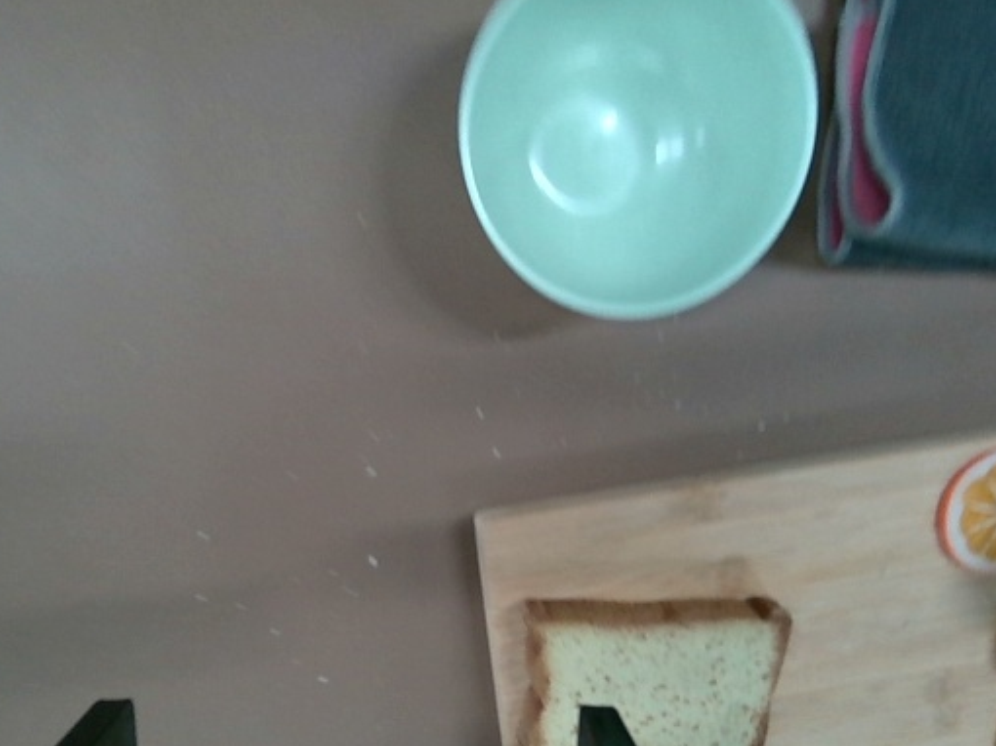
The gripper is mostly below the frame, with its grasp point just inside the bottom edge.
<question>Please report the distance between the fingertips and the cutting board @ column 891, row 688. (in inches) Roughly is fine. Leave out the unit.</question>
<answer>12</answer>
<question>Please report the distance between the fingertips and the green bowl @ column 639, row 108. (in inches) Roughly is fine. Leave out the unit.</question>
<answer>9</answer>
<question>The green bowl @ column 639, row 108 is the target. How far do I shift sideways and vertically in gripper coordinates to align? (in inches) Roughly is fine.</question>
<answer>4 right, 7 up</answer>
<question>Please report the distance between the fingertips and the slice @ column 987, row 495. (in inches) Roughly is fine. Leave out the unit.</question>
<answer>12</answer>
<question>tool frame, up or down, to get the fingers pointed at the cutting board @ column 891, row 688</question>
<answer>down</answer>
